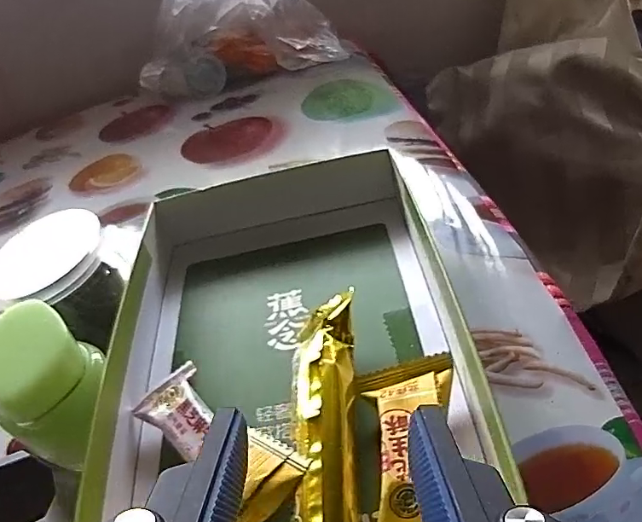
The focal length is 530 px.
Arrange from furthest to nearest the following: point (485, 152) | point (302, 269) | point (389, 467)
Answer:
point (485, 152), point (302, 269), point (389, 467)

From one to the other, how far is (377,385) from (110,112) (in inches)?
20.51

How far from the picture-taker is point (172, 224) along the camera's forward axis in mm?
310

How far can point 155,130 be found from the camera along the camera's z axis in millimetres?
497

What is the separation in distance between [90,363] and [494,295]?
0.19 meters

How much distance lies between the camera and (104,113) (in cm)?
58.2

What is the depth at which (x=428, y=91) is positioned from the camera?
0.66 meters

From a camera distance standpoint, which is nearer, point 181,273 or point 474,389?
point 474,389

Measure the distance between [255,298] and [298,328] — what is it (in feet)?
0.12

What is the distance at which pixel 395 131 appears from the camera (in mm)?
386

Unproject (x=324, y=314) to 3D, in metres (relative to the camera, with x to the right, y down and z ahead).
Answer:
(0.001, 0.022, 0.220)

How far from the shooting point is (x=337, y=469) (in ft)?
0.54

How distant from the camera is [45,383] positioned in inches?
6.97

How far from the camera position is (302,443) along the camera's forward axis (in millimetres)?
173

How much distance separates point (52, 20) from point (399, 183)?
555 mm

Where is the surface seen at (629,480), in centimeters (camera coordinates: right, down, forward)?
(11.5, 8.0, 15.8)

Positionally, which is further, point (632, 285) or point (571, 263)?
point (571, 263)

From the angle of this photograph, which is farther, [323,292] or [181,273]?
[181,273]

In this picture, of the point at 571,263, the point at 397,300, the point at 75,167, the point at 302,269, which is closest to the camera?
the point at 397,300

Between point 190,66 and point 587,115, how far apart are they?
0.43m

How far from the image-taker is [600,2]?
1.745 feet

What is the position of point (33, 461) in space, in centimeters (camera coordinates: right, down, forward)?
(-7.2, 4.9, 11.1)

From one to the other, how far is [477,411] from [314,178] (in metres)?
0.17
